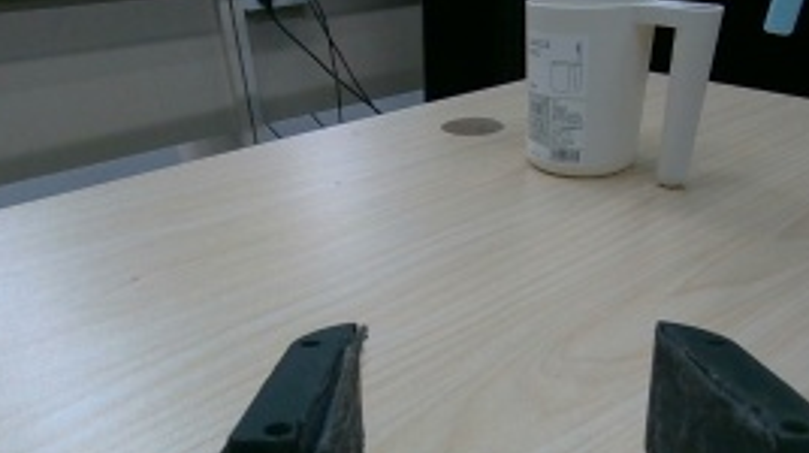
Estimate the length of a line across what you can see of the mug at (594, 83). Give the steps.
Physical span: about 10.0 cm
Edge pixels: (526, 75), (703, 96)
Span in the image = sqrt((703 - 526)^2 + (96 - 75)^2) = 178 px
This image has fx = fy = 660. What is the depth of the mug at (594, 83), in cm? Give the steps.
Depth = focal length * physical span / span in the image = 660 * 10.0 / 178 = 37.1 cm
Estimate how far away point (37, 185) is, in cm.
139.1
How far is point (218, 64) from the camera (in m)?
1.479
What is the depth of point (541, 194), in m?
0.385
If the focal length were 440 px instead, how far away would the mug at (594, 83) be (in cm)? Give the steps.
Depth = focal length * physical span / span in the image = 440 * 10.0 / 178 = 24.7 cm
